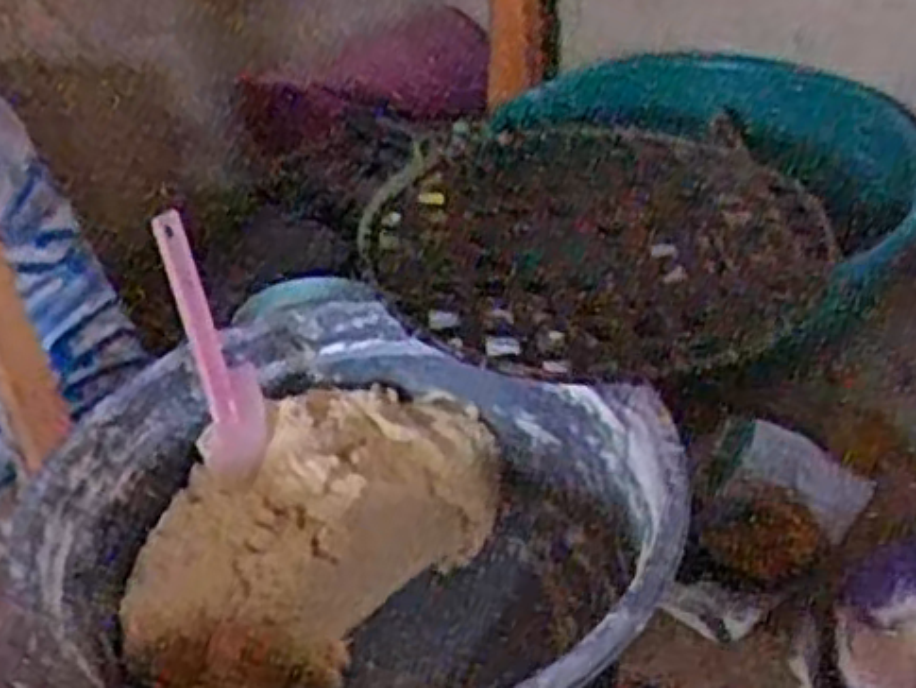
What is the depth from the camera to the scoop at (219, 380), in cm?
78.6
